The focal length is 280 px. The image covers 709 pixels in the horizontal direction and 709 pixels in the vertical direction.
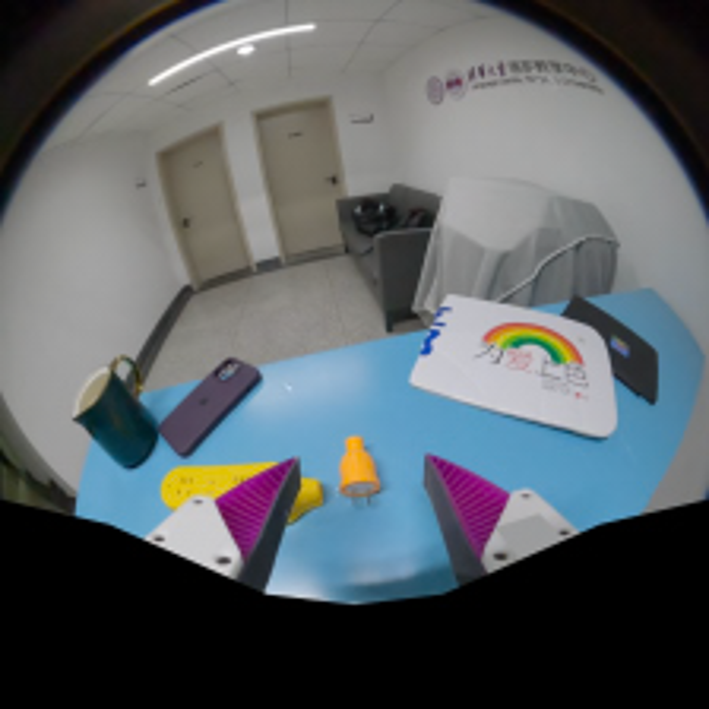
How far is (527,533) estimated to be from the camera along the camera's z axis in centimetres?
6.3

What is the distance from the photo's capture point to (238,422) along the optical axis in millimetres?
312

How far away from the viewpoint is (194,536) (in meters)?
0.066

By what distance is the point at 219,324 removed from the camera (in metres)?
2.301

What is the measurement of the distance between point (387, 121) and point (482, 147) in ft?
6.098

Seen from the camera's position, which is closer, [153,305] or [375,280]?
[375,280]

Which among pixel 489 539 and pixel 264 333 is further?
pixel 264 333

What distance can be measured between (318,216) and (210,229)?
135.4 centimetres

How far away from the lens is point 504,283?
0.660 metres

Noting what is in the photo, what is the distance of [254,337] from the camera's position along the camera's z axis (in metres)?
2.035

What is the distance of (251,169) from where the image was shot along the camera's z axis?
8.015 ft

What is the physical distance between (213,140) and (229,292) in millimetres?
1955

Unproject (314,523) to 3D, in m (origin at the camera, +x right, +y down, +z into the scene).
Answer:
(-0.036, 0.152, 0.212)

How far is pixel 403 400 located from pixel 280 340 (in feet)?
5.764

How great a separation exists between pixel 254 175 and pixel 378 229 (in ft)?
5.381

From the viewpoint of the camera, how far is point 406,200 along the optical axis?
2420mm

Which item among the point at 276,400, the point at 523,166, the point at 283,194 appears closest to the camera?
the point at 276,400

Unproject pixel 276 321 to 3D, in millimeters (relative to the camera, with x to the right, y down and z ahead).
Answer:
(-633, -264, 2178)

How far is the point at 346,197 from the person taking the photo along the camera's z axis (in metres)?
2.740

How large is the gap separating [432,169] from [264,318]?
1.985 metres

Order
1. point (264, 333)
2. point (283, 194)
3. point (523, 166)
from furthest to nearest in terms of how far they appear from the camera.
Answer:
1. point (283, 194)
2. point (264, 333)
3. point (523, 166)

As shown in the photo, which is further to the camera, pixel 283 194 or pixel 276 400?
pixel 283 194

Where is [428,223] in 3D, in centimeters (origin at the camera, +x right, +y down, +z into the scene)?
(58.5, -103.5, 197.1)
